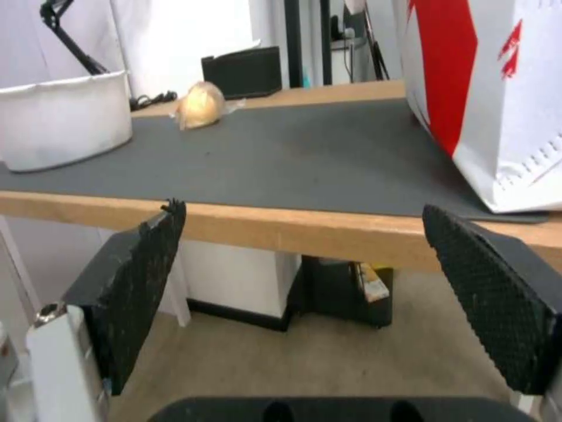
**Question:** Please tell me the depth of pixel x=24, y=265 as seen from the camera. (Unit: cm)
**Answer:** From the viewpoint of this photo, pixel x=24, y=265 is 100.9 centimeters away.

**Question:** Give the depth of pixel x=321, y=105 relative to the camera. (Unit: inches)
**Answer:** Pixel x=321, y=105 is at a depth of 23.7 inches.

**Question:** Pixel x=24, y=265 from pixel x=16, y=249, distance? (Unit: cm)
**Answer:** The estimated distance from pixel x=16, y=249 to pixel x=24, y=265 is 5.4 centimeters.

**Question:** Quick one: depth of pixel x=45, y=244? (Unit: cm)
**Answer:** Pixel x=45, y=244 lies at roughly 106.5 centimeters from the camera.

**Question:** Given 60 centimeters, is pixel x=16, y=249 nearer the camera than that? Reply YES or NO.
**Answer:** NO.

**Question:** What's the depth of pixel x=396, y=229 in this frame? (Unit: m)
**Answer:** In this image, the depth of pixel x=396, y=229 is roughly 0.231 meters.

